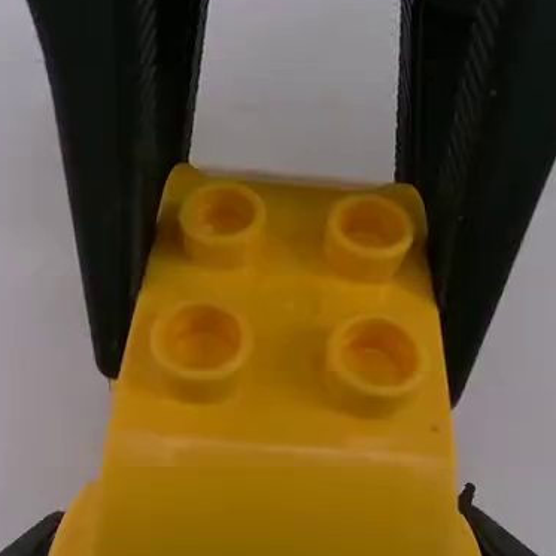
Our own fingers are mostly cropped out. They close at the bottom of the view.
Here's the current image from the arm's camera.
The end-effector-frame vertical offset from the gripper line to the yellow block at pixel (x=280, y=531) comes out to 3 centimeters up.
